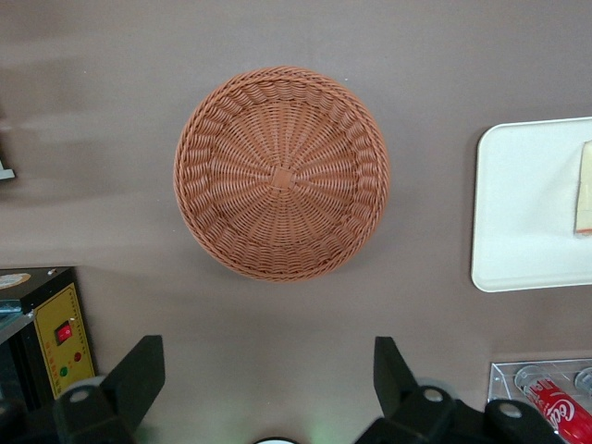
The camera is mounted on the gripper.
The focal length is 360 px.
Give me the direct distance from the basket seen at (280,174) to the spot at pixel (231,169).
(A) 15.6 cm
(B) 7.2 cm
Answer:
(B)
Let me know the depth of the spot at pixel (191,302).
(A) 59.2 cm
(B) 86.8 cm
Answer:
(A)
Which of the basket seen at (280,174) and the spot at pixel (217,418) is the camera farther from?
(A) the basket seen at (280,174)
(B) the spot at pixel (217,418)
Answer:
(B)
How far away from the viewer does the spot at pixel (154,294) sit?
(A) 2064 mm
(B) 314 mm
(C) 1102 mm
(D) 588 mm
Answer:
(D)
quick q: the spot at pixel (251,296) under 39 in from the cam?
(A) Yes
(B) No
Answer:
(A)
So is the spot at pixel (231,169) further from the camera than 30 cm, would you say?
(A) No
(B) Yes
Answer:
(B)
